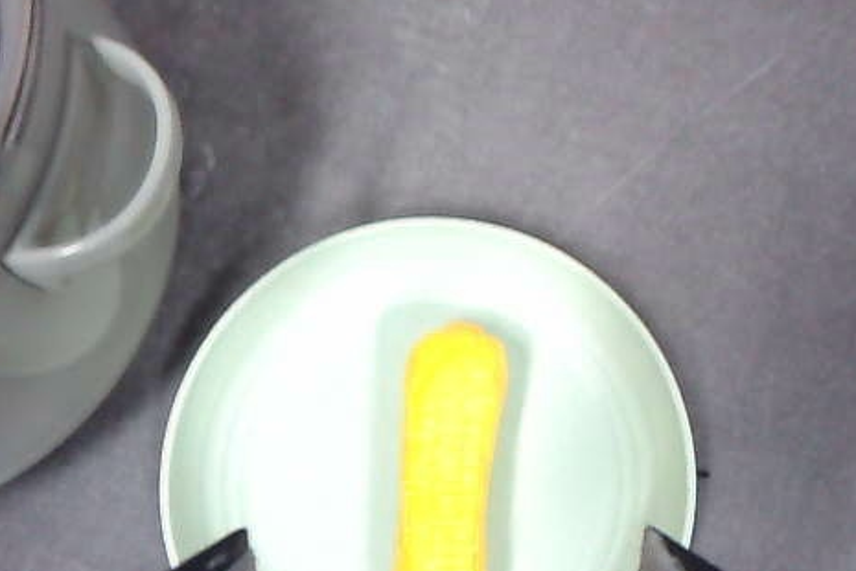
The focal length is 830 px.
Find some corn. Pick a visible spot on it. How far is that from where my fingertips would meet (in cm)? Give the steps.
Where the fingertips would meet: pixel (448, 550), depth ≈ 13.4 cm
Corn: pixel (457, 372), depth ≈ 30.5 cm
Forward = object depth − fingertip depth = 30.5 − 13.4 = 17.1 cm
Right of the fingertips ≈ 0.3 cm
Down from the fingertips ≈ -3.2 cm
Distance = √(forward² + right² + down²) = √(17.1² + 0.3² + (-3.2)²) = 17.4 cm
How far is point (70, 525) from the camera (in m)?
0.336
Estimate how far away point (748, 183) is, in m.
0.364
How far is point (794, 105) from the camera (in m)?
0.372
